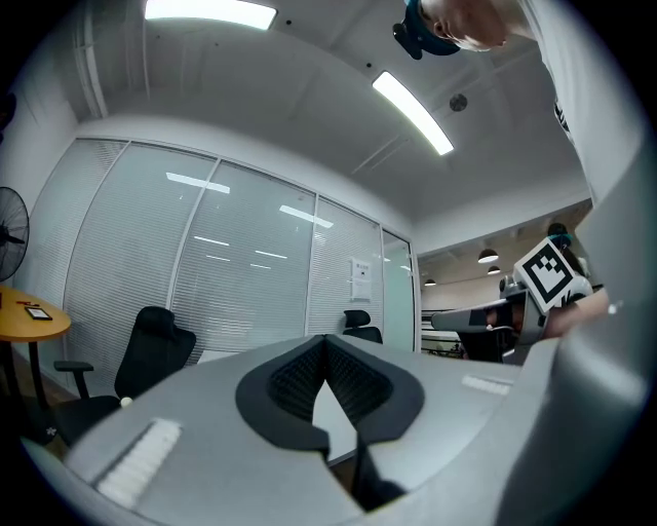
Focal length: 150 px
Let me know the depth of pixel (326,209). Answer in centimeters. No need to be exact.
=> 181 centimeters
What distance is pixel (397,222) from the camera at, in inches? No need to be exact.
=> 109 inches
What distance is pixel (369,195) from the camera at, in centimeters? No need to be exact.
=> 242 centimeters
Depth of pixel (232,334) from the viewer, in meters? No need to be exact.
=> 0.99 meters
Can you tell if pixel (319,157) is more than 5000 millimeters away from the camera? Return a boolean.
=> false
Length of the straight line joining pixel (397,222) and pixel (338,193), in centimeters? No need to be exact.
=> 145 centimeters
